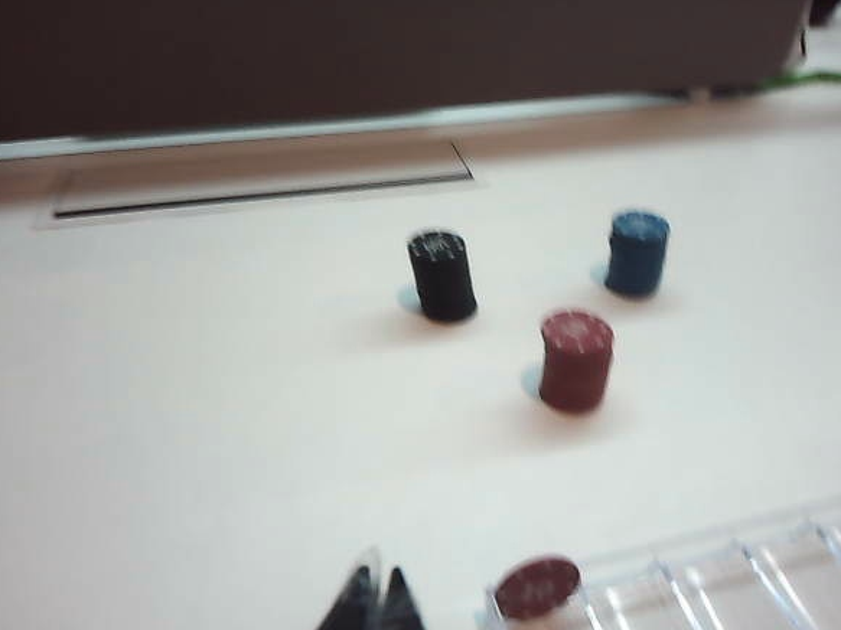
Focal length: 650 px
### Check whether the box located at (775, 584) sits less than 0.42 meters away from the jaw tips. Write 1 for yes and 0 for no.
1

### Work out how far left or right the chip is from the claw. No need to be exact.
right 0.05 meters

### Need depth of the chip from the camera. No need to be exact.
0.27 meters

